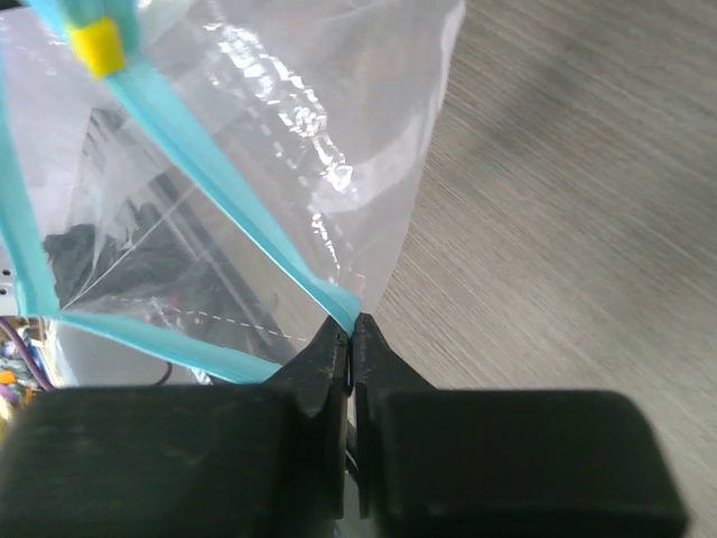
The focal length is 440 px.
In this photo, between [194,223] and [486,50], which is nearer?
[486,50]

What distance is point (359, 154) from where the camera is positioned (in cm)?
36.2

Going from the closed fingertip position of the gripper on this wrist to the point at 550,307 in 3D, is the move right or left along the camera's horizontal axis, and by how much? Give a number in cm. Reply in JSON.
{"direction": "right", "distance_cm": 12.8}

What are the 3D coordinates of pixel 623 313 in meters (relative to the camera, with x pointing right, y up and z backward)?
(0.158, -0.027, -0.261)

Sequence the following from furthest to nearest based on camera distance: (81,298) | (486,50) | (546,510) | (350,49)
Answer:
(81,298) > (350,49) > (486,50) > (546,510)

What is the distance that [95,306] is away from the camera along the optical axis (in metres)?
0.47

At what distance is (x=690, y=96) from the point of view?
23.2 cm

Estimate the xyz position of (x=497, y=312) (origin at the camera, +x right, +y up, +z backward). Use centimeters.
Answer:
(9.7, -3.1, -30.9)

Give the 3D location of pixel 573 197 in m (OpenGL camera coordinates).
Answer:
(0.133, 0.044, -0.273)

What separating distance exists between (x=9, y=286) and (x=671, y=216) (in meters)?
0.52

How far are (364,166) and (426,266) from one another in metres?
0.10

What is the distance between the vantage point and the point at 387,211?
1.162ft

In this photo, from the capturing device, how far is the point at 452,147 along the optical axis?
0.32 metres

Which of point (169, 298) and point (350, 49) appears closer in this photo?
point (350, 49)

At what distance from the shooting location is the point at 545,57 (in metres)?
0.27

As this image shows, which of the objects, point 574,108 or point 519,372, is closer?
point 574,108

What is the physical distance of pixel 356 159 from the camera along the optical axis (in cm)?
36.4

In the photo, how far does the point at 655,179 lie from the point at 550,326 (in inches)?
4.20

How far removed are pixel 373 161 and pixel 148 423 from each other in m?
0.34

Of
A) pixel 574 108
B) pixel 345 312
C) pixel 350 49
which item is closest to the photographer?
pixel 345 312

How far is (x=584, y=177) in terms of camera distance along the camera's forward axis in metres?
0.27

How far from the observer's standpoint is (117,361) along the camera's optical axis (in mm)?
715

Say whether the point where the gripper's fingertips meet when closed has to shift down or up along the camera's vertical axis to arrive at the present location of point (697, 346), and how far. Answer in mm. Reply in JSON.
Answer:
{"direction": "down", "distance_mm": 26}

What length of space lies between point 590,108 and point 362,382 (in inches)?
9.98

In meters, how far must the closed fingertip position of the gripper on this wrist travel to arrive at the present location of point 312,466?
0.10

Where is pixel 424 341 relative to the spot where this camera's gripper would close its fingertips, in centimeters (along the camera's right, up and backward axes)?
(5.3, -4.0, -19.9)

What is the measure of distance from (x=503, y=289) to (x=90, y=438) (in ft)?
0.98
